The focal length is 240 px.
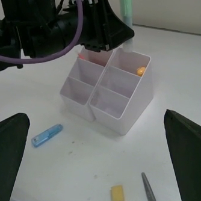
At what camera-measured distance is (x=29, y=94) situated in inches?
29.18

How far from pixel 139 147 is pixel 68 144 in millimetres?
174

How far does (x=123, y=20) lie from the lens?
464 mm

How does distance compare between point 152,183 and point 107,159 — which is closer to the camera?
point 152,183

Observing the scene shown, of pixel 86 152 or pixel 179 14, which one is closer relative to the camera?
pixel 86 152

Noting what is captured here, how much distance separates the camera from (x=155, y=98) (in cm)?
62.0

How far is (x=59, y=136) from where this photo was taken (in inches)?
24.12

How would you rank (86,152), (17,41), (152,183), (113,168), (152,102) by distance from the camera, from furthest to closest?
(152,102) > (86,152) > (113,168) > (152,183) > (17,41)

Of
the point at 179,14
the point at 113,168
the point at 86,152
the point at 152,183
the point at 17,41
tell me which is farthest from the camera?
the point at 179,14

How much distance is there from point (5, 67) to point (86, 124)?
306 mm

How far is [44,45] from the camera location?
35.2cm

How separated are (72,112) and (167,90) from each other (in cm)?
26.0

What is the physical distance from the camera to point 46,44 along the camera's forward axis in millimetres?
353

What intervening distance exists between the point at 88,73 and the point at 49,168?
25.7cm

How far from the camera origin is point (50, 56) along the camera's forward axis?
0.346 m

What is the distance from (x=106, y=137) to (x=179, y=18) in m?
0.464

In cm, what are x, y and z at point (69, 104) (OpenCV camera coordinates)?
(-8.0, 0.9, 61.8)

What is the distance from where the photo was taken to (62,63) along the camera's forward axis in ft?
2.626

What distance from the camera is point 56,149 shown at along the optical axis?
0.590 m

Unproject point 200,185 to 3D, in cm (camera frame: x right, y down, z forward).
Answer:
(4.0, 3.4, 9.6)

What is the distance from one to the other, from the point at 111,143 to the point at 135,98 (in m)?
0.121

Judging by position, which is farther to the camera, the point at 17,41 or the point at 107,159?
the point at 107,159

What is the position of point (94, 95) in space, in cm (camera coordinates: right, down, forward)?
(-1.4, -1.1, 57.1)
